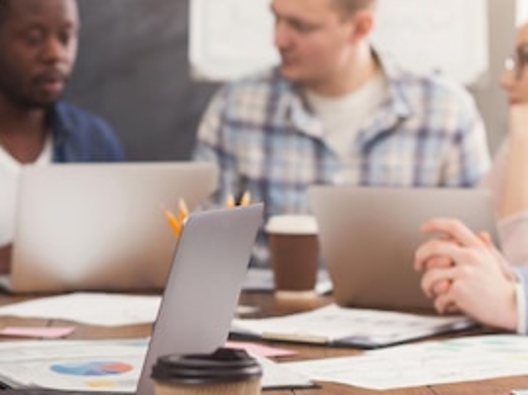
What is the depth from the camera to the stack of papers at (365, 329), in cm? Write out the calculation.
Edges: (231, 332), (471, 323)
Physical size across the line of sight ≈ 32.5 cm
Apparent size = √((471 − 231)² + (332 − 323)²) = 240 px
Focal length ≈ 1520 px
Depth = focal length × physical size ÷ apparent size = 1520 × 32.5 ÷ 240 = 205.8 cm
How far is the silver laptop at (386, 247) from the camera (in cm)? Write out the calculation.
Edges: (318, 236), (495, 239)
Physical size across the line of sight ≈ 27.0 cm
Apparent size = √((495 − 318)² + (239 − 236)²) = 177 px
Depth = focal length × physical size ÷ apparent size = 1520 × 27.0 ÷ 177 = 231.9 cm
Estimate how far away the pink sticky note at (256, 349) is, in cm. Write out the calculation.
Edges: (224, 345), (297, 354)
Physical size across the line of sight ≈ 9.1 cm
Apparent size = √((297 − 224)² + (354 − 345)²) = 74 px
Depth = focal length × physical size ÷ apparent size = 1520 × 9.1 ÷ 74 = 186.9 cm
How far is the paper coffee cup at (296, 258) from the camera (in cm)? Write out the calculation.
Edges: (290, 214), (302, 302)
Physical size across the line of sight ≈ 14.4 cm
Apparent size = √((302 − 290)² + (302 − 214)²) = 89 px
Depth = focal length × physical size ÷ apparent size = 1520 × 14.4 ÷ 89 = 245.9 cm
